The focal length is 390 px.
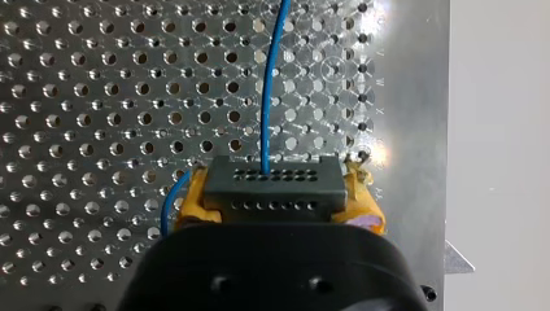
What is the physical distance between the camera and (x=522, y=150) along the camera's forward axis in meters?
0.320

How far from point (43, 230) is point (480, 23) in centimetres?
36.1

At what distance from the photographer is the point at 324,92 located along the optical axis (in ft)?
0.936

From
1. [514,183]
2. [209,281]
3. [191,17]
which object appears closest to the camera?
[209,281]

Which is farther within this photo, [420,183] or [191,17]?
[420,183]

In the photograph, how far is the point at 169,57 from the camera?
0.886 feet

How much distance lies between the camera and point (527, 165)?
0.322 meters

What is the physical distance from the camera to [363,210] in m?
0.120

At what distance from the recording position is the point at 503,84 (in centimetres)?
31.0

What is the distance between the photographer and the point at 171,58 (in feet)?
0.886

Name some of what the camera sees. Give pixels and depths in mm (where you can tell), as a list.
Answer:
- blue cable [269, 83]
- black connector [271, 188]: 121 mm
- perforated table [96, 97]: 269 mm

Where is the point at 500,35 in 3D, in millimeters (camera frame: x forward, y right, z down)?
(305, 174, -102)

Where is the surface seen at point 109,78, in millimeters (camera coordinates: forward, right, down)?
(269, -114, -60)

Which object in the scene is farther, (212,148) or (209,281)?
(212,148)

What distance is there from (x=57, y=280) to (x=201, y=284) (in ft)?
0.868

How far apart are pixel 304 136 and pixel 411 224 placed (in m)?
0.108

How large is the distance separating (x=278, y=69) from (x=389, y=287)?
22.5 cm

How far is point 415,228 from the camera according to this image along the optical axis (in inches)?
11.90
